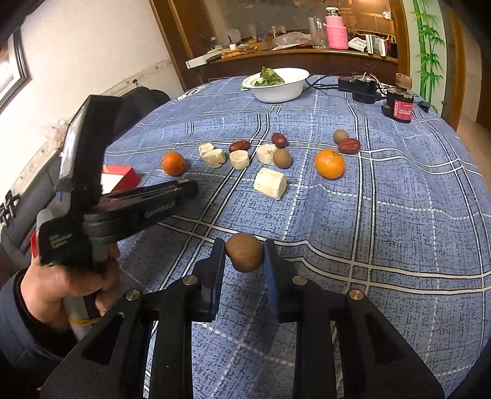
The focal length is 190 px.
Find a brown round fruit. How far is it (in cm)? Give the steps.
Location: (245, 252)
Endpoints: (237, 233), (255, 270)
Apparent size = sqrt((255 - 237)^2 + (270 - 233)^2) = 41 px
Real size: about 2.5 cm
Depth = focal length * real size / apparent size = 190 * 2.5 / 41 = 11.6 cm
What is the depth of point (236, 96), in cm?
44.2
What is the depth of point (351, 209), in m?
0.152
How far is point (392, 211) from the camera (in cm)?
13.5
